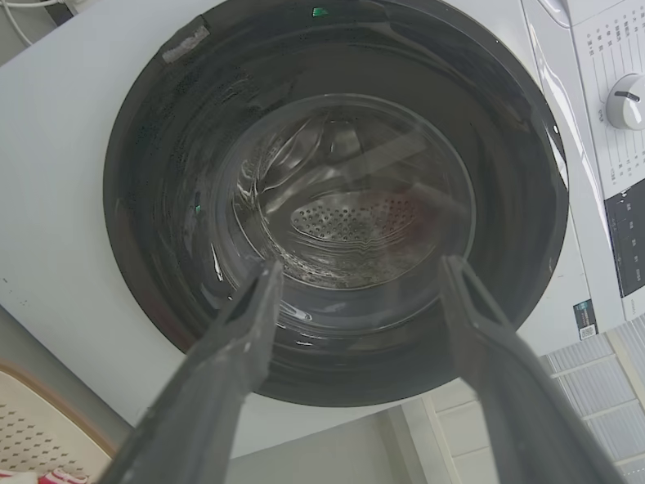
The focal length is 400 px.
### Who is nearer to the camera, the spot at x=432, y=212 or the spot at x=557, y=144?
the spot at x=557, y=144

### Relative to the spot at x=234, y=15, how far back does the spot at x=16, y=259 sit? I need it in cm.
approx. 16.5 centimetres

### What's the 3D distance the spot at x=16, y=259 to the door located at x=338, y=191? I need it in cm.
approx. 39.8 centimetres

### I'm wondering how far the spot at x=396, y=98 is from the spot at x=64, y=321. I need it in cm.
approx. 50.8 centimetres

